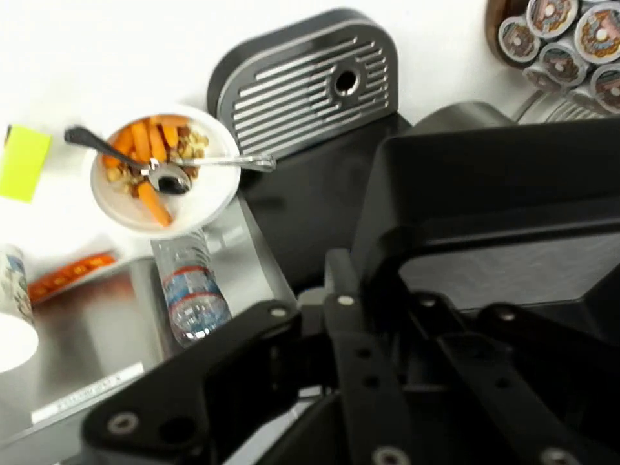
Which side of the photo is the bowl at pixel (197, 207) on, left or right?
left
To set a cup down right next to the yellow-green block at pixel (27, 143), which side of the image should it go on, left or right?
left
